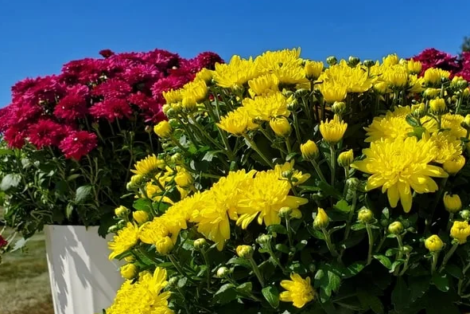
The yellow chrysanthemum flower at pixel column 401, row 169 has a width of 6.8 cm.
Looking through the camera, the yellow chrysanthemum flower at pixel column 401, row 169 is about 69.7 cm away.
